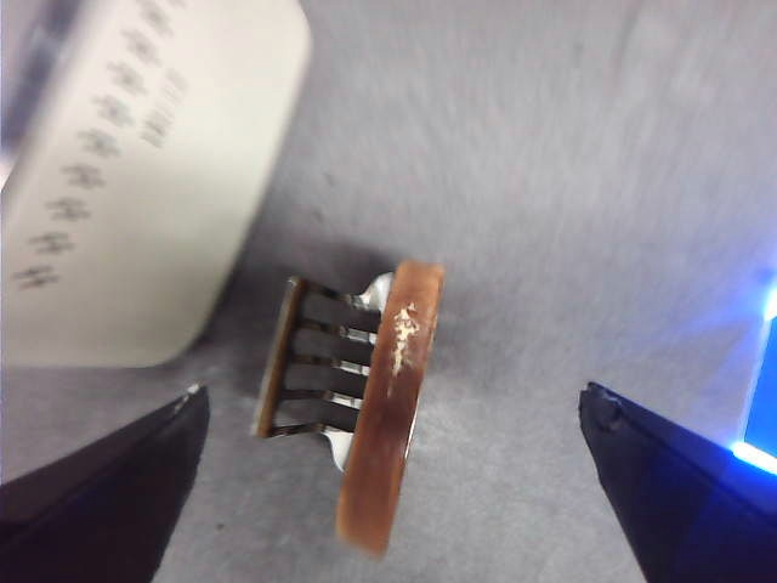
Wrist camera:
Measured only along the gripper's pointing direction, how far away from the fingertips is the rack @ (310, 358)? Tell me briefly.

Approximately 6.2 inches.

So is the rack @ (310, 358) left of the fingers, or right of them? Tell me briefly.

Left for the rack @ (310, 358).

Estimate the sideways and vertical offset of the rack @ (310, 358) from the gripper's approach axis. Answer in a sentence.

Move 1.9 inches left and 2.7 inches down.

